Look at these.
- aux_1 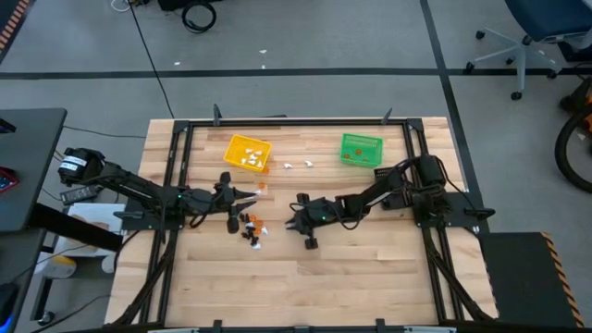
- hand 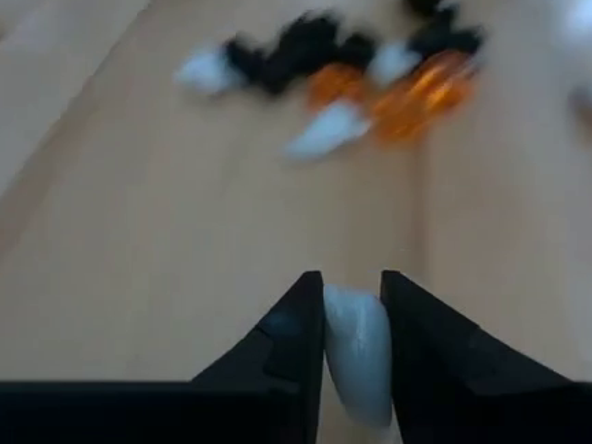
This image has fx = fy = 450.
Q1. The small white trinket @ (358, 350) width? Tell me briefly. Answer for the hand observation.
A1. Maybe 13 millimeters.

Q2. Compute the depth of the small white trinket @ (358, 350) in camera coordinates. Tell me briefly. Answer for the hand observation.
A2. It's 86 millimeters away.

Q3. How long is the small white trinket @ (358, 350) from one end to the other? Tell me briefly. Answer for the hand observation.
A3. I'd guess 26 millimeters.

